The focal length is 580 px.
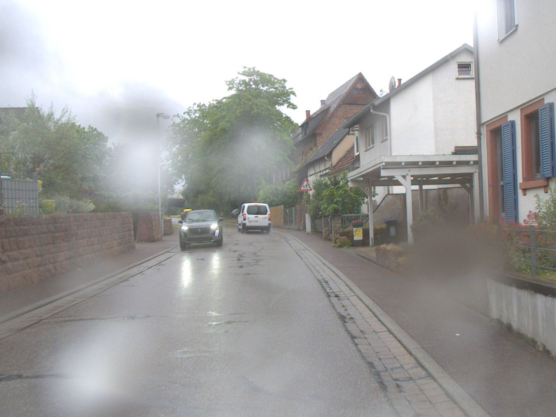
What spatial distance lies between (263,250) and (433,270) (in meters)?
11.1

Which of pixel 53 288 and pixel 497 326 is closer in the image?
pixel 497 326

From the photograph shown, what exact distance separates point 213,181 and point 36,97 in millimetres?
50882

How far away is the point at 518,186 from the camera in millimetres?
12623

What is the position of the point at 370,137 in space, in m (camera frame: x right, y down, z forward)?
(5.03, -3.67, 30.98)

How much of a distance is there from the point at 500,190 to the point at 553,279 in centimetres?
809

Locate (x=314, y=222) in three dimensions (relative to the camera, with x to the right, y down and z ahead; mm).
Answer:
(2036, 756, 31810)

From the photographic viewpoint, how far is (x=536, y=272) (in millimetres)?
7136

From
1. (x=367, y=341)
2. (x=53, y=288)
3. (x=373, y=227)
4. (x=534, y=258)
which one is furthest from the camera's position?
(x=373, y=227)

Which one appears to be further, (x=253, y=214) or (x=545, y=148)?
(x=253, y=214)

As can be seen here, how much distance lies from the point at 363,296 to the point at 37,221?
7872mm

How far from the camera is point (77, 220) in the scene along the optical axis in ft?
53.3

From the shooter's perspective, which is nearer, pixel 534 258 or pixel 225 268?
pixel 534 258

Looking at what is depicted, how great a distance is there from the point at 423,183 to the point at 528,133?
8893 mm

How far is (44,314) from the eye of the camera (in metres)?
9.34

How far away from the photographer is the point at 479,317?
7.46 meters

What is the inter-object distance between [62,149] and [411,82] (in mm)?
15297

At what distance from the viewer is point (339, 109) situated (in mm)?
70605

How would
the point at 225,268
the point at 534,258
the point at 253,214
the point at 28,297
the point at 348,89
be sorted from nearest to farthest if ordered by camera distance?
the point at 534,258
the point at 28,297
the point at 225,268
the point at 253,214
the point at 348,89

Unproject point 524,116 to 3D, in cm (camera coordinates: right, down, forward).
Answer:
(529, -188, 1211)

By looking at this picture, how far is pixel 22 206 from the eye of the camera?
1415 centimetres

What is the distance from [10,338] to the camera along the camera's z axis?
7.83 m

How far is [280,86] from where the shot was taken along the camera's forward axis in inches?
2457
